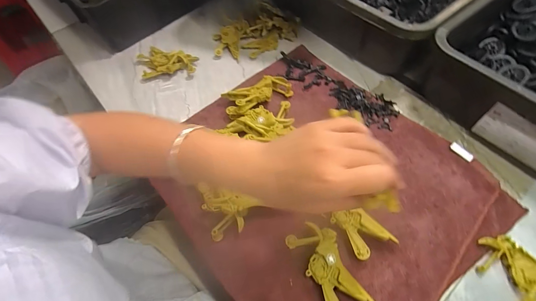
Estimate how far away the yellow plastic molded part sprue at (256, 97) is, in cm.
43.8
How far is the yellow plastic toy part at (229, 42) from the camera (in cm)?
51.5
